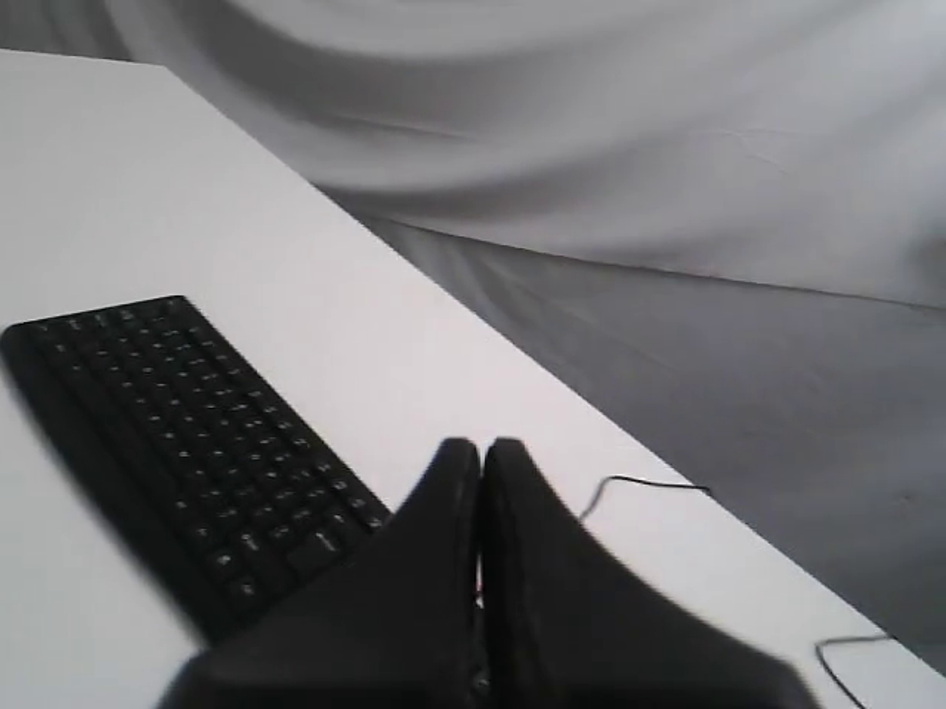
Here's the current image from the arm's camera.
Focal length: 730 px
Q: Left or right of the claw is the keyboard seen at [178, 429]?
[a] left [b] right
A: [a] left
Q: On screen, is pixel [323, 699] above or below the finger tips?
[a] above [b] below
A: [b] below
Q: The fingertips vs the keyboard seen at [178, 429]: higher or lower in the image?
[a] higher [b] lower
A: [b] lower
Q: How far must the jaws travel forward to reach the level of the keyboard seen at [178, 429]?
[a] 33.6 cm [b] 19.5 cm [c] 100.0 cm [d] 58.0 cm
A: [a] 33.6 cm
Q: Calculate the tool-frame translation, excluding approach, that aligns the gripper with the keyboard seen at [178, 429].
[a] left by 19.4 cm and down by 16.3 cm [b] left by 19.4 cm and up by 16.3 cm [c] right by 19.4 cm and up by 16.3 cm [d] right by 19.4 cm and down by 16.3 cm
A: [a] left by 19.4 cm and down by 16.3 cm
